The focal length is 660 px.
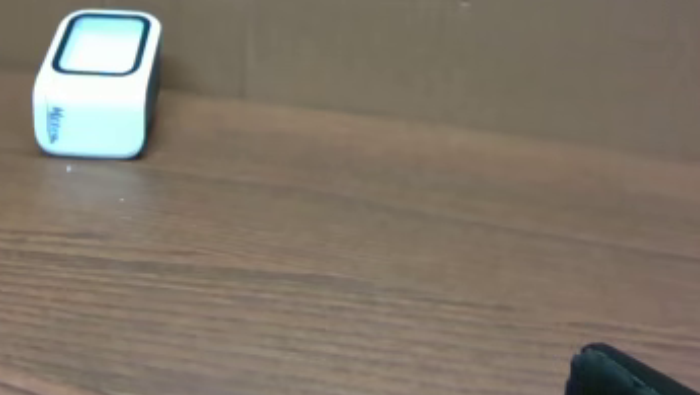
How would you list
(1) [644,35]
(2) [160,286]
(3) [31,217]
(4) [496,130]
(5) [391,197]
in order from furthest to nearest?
(4) [496,130] → (1) [644,35] → (5) [391,197] → (3) [31,217] → (2) [160,286]

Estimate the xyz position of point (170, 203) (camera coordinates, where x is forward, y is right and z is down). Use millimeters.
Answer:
(468, -131, 5)

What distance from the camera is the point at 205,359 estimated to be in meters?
0.34

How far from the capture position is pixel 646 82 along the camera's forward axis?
1.967 feet

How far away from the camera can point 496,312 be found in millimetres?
410

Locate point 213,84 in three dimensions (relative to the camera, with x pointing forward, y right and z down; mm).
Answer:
(648, -139, -115)

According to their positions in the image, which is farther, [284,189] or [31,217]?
[284,189]

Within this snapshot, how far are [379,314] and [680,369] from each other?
161 millimetres

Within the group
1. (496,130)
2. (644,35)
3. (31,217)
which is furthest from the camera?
(496,130)

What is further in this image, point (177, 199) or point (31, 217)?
point (177, 199)

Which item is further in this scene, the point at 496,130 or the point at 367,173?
the point at 496,130

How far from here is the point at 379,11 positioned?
593mm

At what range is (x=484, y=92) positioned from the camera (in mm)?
620

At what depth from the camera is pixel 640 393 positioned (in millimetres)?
86

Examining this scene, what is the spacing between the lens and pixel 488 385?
35.7 cm

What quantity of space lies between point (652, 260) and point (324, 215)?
221mm

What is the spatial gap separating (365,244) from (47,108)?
0.875 ft

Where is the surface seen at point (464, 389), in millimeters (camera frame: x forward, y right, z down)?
(354, 56, 96)

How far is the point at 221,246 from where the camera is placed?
0.43 m

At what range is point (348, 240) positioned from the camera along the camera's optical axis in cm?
45.6

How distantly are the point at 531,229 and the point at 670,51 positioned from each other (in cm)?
22.2

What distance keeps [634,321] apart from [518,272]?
6.8cm

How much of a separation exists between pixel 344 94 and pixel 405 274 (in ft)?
0.84
